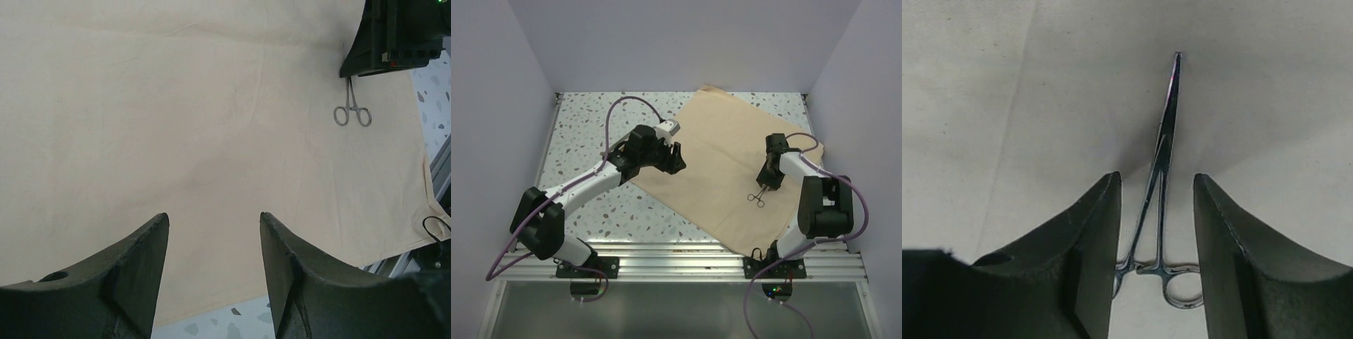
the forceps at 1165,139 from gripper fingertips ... 0.7 in
